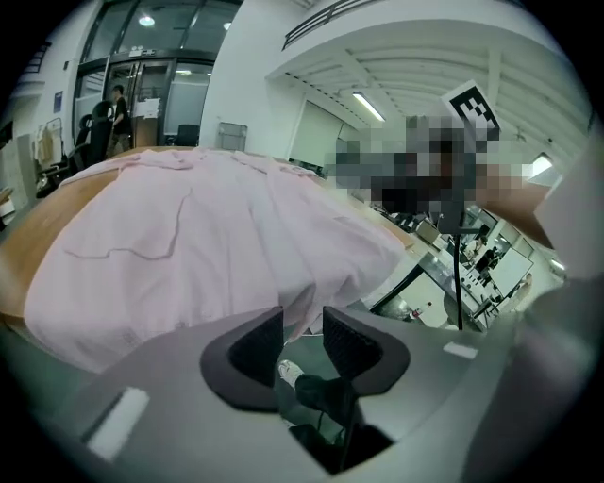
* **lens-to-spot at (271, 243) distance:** 0.166 m.
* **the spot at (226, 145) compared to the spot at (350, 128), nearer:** The spot at (226, 145).
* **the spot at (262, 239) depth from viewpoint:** 0.166 m.
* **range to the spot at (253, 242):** 0.151 m.
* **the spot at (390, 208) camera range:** 0.173 m.
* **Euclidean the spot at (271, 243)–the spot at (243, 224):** 0.045 m.
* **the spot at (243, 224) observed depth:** 0.171 m.
